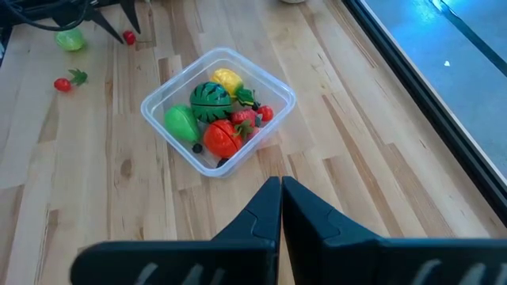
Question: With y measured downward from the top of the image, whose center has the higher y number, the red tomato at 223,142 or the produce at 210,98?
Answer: the red tomato

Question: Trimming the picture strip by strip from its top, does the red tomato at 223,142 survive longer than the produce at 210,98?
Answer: yes

